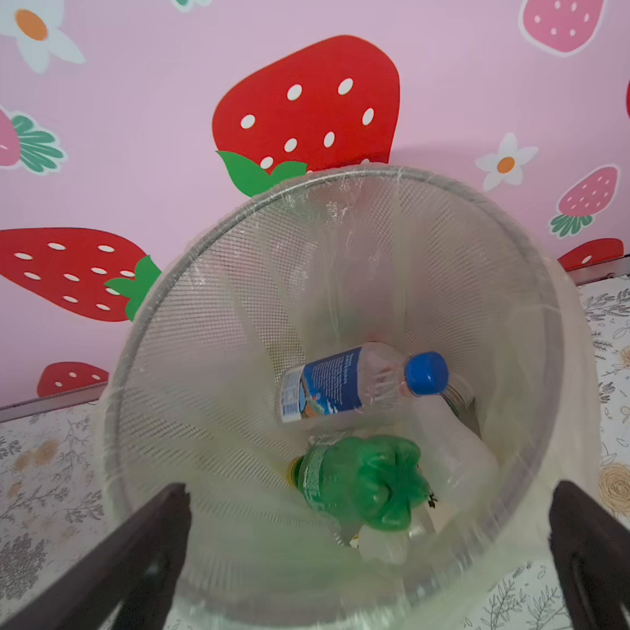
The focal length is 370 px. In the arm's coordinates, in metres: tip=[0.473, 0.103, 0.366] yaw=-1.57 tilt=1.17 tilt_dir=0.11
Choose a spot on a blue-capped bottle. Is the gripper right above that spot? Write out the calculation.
Blue-capped bottle: pixel (359, 381)
Where the gripper would land: (414, 551)
Gap right in the image ≈ -0.046 m
Gap up in the image ≈ 0.114 m
Image right, in the arm's axes = (cos(yaw), sin(yaw)) = (cos(-1.57), sin(-1.57)) = (0.001, -1.000)
Image up, in the arm's axes = (-sin(yaw), cos(yaw)) = (1.000, 0.001)
Move = gap right × image right + gap up × image up = -0.046 × (0.001, -1.000) + 0.114 × (1.000, 0.001) = (0.114, 0.046) m
Goal = tip + move = (0.473, 0.103) + (0.114, 0.046) = (0.587, 0.149) m
Distance to move = √(0.114² + 0.046²) = 0.123 m
Lined up (within 0.02 m)? 0.123 ≥ 0.02, so no
